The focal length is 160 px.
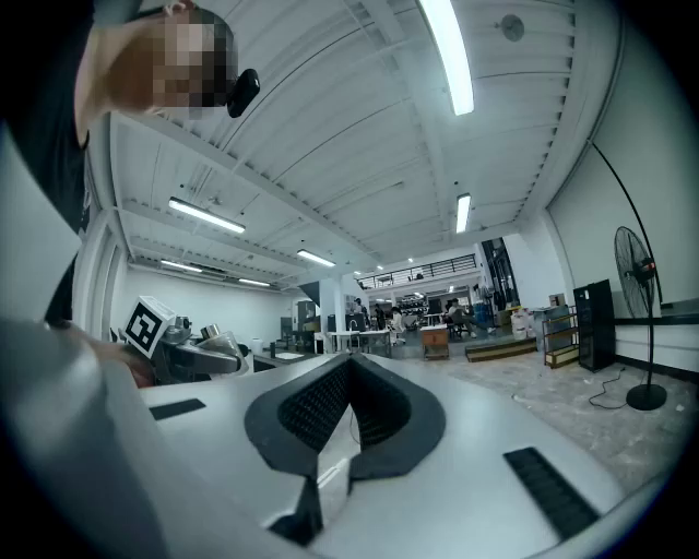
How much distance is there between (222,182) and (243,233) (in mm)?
1480

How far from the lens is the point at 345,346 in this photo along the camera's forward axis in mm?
4883

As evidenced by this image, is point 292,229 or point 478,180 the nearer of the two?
point 478,180

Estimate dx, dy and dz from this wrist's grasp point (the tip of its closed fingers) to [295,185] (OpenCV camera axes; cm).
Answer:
(-75.9, -129.8, 197.6)

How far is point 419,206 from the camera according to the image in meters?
2.708

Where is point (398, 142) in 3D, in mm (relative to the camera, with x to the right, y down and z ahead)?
(540, -1485, 1532)

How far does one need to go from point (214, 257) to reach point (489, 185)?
6.669 metres

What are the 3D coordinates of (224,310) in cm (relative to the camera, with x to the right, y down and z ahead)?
(-405.3, 118.6, 449.7)

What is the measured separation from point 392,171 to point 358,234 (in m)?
1.759

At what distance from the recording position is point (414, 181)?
2.127 metres

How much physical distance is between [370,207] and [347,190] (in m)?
0.597

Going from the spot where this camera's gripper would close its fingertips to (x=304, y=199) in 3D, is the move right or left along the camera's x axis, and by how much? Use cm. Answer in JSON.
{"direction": "left", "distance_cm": 70.9}

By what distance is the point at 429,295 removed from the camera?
6.827 m

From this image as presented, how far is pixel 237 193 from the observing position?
79.70 inches

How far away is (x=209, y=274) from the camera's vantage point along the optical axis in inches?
171.17

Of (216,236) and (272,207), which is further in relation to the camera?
(216,236)

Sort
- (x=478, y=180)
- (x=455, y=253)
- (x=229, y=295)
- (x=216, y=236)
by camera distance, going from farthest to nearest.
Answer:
(x=455, y=253) → (x=229, y=295) → (x=216, y=236) → (x=478, y=180)

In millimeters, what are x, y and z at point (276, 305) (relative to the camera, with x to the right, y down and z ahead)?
(-2747, 1173, 5816)

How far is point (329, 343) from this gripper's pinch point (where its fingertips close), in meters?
5.227

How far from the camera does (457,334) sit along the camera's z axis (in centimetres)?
445.9

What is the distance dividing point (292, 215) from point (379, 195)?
1.537 meters

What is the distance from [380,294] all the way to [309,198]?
527.7cm

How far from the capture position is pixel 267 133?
1.297 m

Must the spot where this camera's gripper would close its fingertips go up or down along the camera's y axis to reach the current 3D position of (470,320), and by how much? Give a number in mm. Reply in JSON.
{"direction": "down", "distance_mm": 1267}

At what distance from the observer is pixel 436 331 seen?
3.514 m

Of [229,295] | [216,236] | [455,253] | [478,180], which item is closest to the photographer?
[478,180]

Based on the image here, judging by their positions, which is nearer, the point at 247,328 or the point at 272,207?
the point at 272,207
